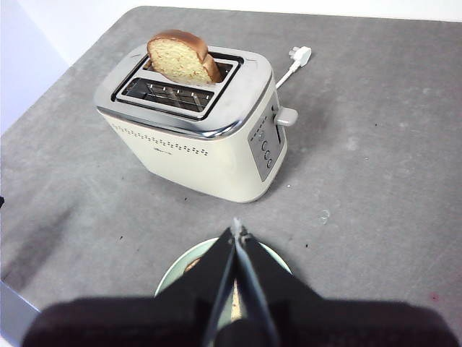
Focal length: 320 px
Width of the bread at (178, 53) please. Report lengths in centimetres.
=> 6.6 centimetres.
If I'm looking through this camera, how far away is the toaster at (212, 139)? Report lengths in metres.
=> 0.383 metres.
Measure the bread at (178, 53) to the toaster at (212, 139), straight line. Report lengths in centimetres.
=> 14.9 centimetres.
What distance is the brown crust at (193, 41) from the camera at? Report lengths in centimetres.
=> 43.0 centimetres.
